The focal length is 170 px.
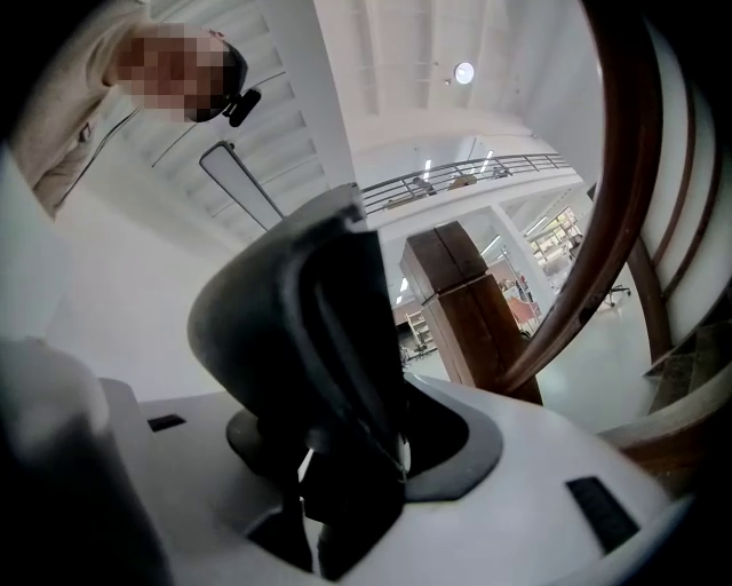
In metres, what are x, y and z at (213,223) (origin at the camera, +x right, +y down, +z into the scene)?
(-1.439, -0.624, 1.253)

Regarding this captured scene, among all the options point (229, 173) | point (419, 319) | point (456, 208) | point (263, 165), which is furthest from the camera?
point (419, 319)

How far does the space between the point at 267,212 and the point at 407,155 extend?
12.895 feet

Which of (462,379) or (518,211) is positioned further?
(518,211)

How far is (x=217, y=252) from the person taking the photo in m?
1.240

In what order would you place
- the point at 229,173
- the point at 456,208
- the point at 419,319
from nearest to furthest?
1. the point at 229,173
2. the point at 456,208
3. the point at 419,319

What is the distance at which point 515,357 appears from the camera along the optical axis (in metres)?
0.290

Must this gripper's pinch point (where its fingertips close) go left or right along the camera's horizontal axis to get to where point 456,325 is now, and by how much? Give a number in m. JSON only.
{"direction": "right", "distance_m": 0.194}

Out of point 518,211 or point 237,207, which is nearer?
point 237,207

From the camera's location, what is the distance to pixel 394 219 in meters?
2.614

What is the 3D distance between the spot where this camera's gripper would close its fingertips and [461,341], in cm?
29.5

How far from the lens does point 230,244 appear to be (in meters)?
1.449

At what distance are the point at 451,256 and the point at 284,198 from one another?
5.702 ft

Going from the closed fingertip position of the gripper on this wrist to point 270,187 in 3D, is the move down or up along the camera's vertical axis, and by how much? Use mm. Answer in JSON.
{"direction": "up", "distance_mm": 998}

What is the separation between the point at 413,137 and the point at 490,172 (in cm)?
189.0

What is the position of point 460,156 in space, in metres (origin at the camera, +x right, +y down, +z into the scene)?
(2.618, -3.698, 3.704)

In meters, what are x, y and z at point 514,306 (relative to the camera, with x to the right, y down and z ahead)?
(3.667, 0.405, 3.479)

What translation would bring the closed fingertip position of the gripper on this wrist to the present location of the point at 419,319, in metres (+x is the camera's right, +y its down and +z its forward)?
(2.085, 1.117, 6.372)

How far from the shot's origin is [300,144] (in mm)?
1087

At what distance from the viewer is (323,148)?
1.106 m

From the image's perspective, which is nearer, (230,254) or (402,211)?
(230,254)

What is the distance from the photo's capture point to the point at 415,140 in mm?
3189

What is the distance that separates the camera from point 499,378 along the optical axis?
27.8 cm

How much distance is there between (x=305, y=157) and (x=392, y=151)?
319.0cm

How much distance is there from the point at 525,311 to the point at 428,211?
314.0cm

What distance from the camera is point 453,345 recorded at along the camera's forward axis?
339mm

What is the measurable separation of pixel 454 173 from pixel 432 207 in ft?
4.768
